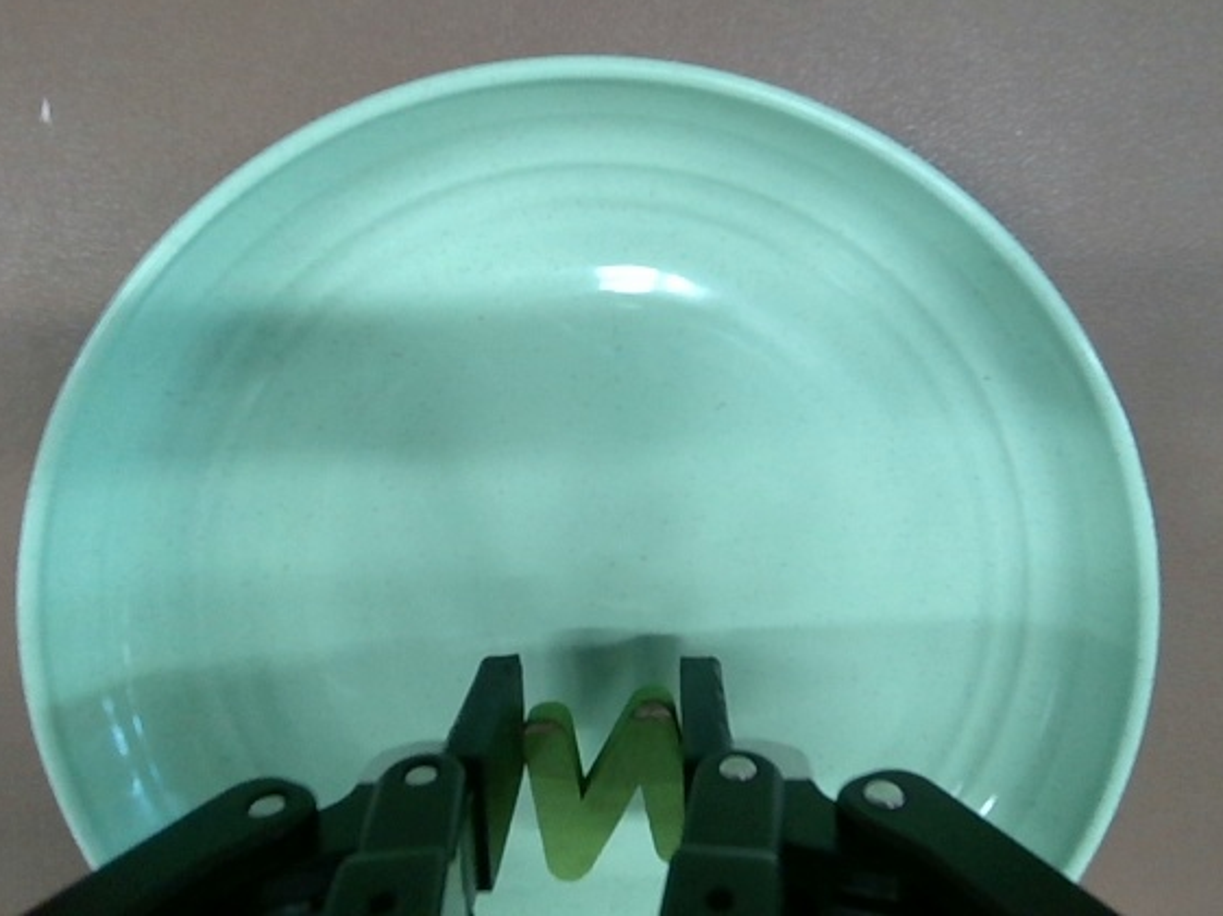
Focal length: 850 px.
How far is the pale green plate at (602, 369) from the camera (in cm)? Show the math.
Physical size ≈ 18.8 cm
Opposite edges: (39, 456), (1138, 468)
Size in pixels = √((1138 − 39)² + (468 − 456)²) = 1099 px
Distance from the camera = focal length × physical size / size in pixels = 850 × 18.8 / 1099 = 14.5 cm
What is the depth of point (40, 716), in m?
0.149
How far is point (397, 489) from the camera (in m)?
0.163
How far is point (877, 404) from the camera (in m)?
0.160
